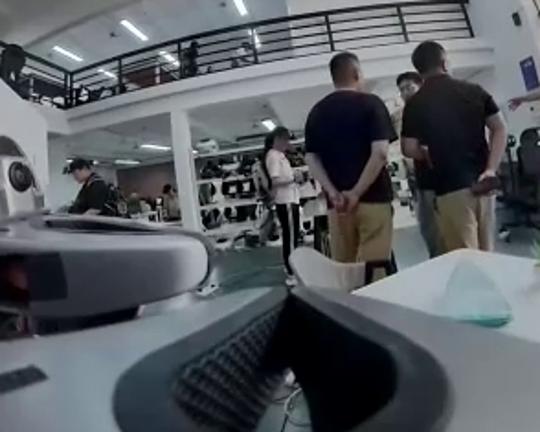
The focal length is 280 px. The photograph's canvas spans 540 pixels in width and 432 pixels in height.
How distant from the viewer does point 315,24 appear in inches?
138.96

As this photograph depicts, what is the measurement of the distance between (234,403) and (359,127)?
4.376ft

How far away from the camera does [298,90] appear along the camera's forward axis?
3.639 meters

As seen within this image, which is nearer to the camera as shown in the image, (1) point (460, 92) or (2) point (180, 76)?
(1) point (460, 92)

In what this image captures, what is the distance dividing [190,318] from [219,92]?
13.624 ft

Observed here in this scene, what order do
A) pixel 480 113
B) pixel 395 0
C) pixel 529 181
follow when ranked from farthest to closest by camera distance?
pixel 395 0 → pixel 529 181 → pixel 480 113

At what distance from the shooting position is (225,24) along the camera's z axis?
3962 millimetres

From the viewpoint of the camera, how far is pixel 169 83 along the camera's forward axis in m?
3.770

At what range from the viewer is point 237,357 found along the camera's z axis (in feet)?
0.275

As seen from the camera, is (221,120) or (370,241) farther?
(221,120)

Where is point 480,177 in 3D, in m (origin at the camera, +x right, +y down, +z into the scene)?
(1.050, -0.146, 1.167)

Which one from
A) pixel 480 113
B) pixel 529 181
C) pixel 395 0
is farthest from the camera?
pixel 395 0

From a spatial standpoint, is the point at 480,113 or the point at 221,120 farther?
the point at 221,120

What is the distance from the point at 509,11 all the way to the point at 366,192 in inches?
155.18

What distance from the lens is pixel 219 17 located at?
12.843ft

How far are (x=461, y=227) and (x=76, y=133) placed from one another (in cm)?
548.9

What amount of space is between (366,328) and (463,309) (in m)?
0.552

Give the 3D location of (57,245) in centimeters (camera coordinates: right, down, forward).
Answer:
(-7.8, 1.4, 9.2)

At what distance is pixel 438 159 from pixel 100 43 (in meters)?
6.034

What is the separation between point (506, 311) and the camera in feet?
1.372

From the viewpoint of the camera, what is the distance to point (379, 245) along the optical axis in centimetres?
135.0

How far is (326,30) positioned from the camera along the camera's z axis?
353.2cm

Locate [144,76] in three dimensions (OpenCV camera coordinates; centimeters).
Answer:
(-214.7, -221.8, 399.9)
